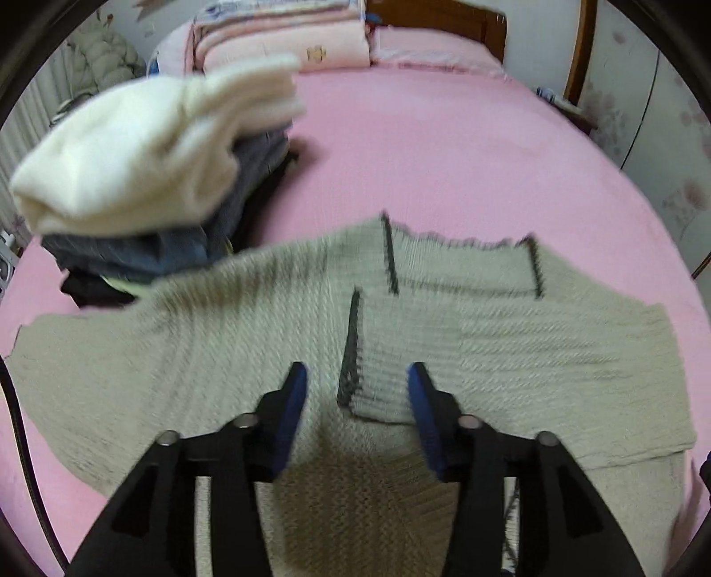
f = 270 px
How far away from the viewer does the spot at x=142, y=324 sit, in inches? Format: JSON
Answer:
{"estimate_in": 7.0}
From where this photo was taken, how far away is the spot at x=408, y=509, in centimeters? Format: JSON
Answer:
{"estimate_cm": 12.0}
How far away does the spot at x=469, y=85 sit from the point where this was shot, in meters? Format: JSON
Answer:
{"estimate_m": 0.622}
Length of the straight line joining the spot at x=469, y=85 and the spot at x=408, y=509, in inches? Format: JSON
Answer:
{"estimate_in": 40.1}
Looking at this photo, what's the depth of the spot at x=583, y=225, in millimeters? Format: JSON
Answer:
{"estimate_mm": 258}
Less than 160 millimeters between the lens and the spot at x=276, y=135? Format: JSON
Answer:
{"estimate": false}
